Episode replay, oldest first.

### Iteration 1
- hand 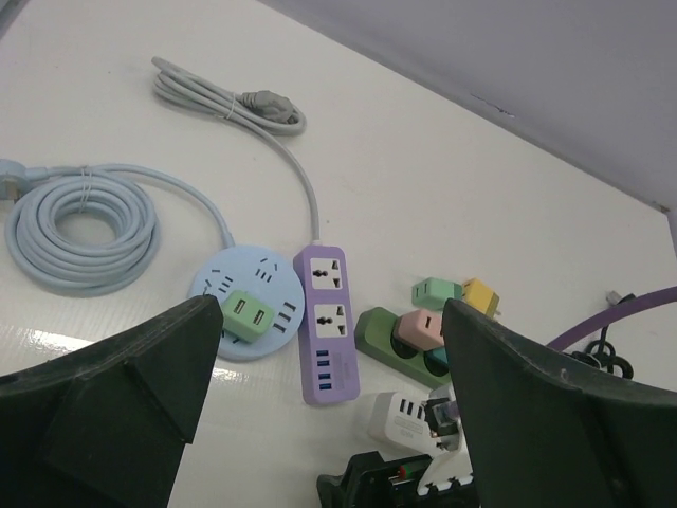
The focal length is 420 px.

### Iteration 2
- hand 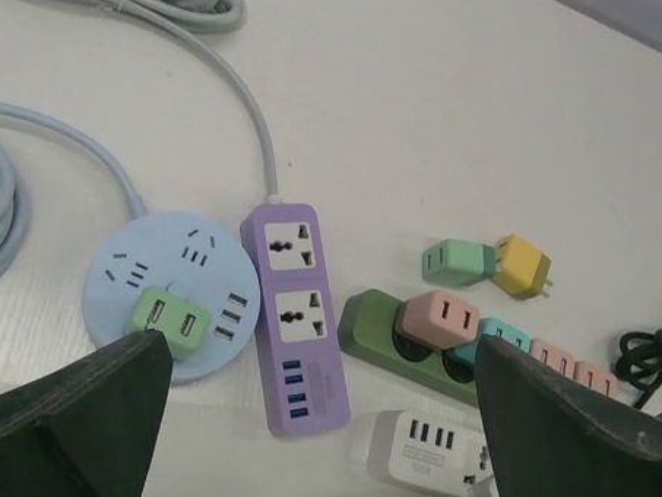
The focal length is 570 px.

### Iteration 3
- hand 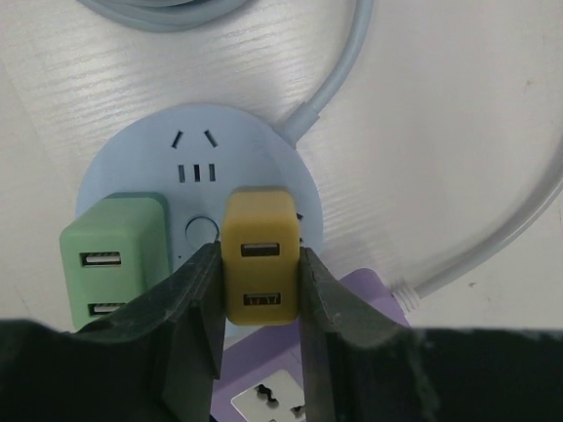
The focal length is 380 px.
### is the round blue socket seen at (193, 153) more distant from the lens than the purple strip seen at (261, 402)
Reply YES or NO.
NO.

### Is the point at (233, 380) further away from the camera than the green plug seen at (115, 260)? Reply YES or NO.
YES.

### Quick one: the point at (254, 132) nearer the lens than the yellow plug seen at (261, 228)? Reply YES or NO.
NO.

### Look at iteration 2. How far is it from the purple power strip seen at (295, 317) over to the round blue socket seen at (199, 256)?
3.0 in.

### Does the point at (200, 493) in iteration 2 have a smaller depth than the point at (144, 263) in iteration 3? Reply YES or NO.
NO.

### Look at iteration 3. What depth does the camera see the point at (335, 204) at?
7.3 in.

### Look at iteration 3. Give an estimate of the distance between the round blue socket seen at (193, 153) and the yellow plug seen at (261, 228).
1.9 in.

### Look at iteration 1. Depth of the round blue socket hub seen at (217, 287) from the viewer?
15.0 in.

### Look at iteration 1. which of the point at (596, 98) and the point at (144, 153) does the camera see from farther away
The point at (596, 98).

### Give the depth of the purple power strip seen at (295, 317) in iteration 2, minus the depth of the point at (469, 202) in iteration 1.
-8.6 in.

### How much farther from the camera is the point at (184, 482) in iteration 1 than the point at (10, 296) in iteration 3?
6.0 in.

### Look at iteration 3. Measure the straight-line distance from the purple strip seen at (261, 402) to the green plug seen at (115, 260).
4.0 in.

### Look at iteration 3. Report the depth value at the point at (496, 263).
7.9 in.

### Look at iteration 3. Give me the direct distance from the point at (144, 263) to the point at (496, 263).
6.9 in.

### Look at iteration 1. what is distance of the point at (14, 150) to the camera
14.6 in.

